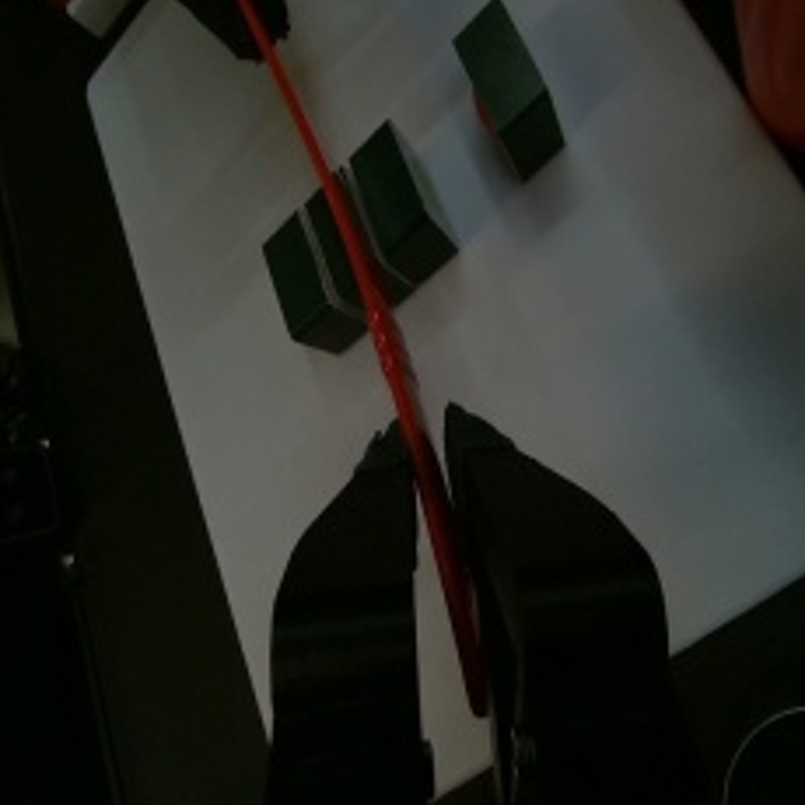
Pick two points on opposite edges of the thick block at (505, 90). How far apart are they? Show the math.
True span ≈ 2.3 cm
Opposite edges: (477, 105), (539, 74)
Span in the image = √((539 - 477)² + (105 - 74)²) = 69 px
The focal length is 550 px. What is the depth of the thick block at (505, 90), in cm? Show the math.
Distance = focal length · true span / span in the image = 550 · 2.3 / 69 = 18.3 cm
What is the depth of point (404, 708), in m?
0.071
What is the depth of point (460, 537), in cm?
11.7
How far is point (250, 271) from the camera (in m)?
0.281
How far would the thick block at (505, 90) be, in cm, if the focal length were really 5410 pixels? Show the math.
Distance = focal length · true span / span in the image = 5410 · 2.3 / 69 = 180.3 cm
